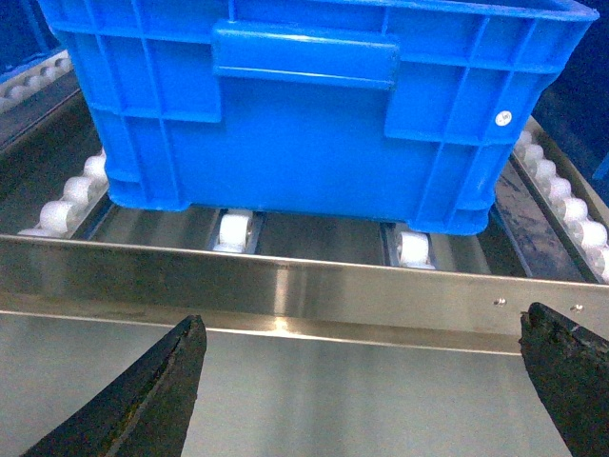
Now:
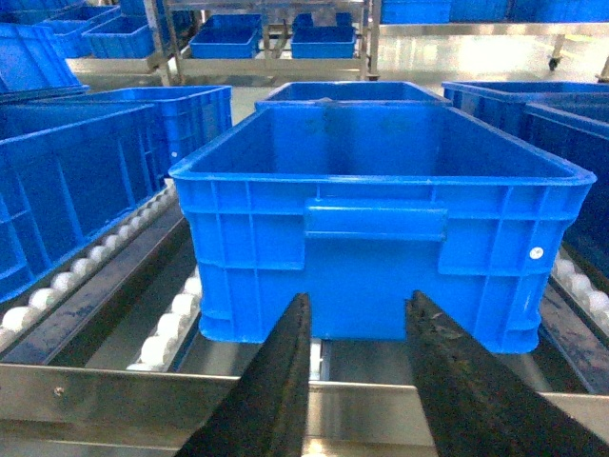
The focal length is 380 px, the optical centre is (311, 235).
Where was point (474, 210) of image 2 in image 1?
[435, 53]
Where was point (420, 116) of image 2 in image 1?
out of view
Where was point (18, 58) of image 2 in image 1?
out of view
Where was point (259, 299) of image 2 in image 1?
[170, 159]
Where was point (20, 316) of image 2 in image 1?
out of view
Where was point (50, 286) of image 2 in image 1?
out of view
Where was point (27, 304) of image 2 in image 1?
out of view
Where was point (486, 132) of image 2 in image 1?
out of view
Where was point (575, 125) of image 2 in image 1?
out of view
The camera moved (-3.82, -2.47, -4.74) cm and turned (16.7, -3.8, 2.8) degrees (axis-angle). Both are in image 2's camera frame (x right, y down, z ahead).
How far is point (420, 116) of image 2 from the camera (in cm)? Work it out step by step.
In image 1: out of view, so can't triangulate
Estimated depth: about 65.5 cm
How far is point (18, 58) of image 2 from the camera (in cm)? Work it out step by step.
In image 1: out of view, so can't triangulate
Estimated depth: about 92.4 cm
